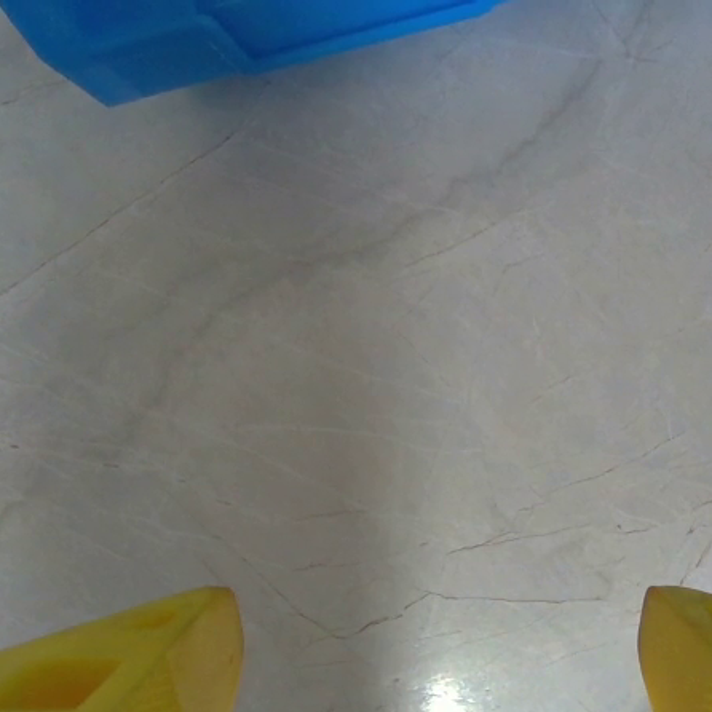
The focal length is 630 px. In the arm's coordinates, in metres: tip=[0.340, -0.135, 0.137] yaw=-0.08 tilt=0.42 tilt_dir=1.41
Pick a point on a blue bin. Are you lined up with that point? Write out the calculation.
Blue bin: pixel (122, 48)
Going straight down, the gripper lands at: (424, 478)
Gap right in the image ≈ -0.071 m
Gap up in the image ≈ 0.115 m
Image right, in the arm's axes = (cos(yaw), sin(yaw)) = (cos(-0.08), sin(-0.08)) = (0.997, -0.080)
Image up, in the arm's axes = (-sin(yaw), cos(yaw)) = (0.080, 0.997)
Move = gap right × image right + gap up × image up = -0.071 × (0.997, -0.080) + 0.115 × (0.080, 0.997) = (-0.062, 0.120) m
Target = tip + move = (0.340, -0.135) + (-0.062, 0.120) = (0.278, -0.015) m
Distance to move = √((-0.062)² + 0.120²) = 0.135 m
Lined up (within 0.02 m)? 0.135 ≥ 0.02, so no
